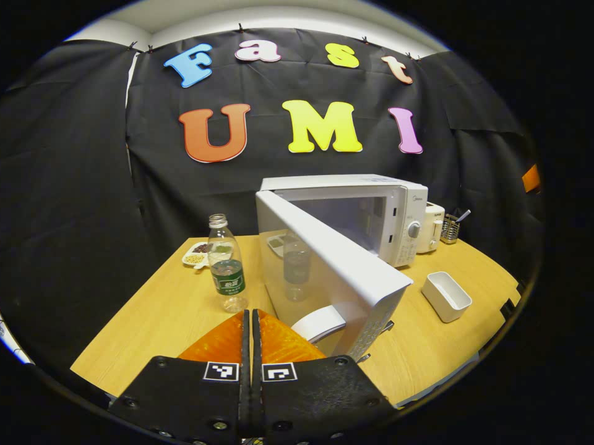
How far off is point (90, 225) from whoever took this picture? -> Looks like 40.0 centimetres.
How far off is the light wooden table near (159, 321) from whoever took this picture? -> Looks like 26.7 centimetres.
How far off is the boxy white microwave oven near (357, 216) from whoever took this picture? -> Looks like 57.9 centimetres.
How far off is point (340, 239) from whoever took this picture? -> Looks like 15.2 centimetres.
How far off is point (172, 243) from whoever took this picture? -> Looks like 71.9 centimetres.
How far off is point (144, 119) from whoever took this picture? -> Looks like 53.3 centimetres.
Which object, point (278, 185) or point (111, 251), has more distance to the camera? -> Point (111, 251) is deeper.
